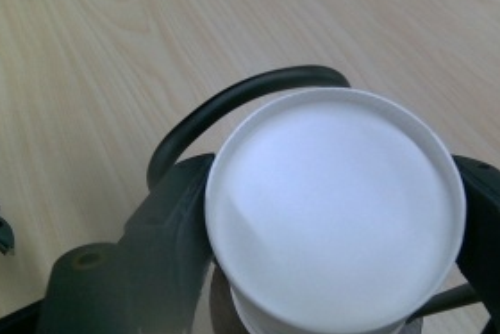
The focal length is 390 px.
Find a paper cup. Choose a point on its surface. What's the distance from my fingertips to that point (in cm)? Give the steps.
Where the fingertips would meet: at (324, 179), depth ≈ 11.2 cm
Paper cup: at (334, 199), depth ≈ 8.1 cm
Ahead = object depth - fingertip depth = 8.1 - 11.2 = -3.1 cm
Right of the fingertips ≈ 0.0 cm
Down from the fingertips ≈ 0.2 cm
Distance = √(ahead² + right² + down²) = √((-3.1)² + 0.0² + 0.2²) = 3.1 cm
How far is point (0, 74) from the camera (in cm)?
28.3
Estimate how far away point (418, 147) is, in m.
0.086
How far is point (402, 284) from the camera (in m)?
0.073
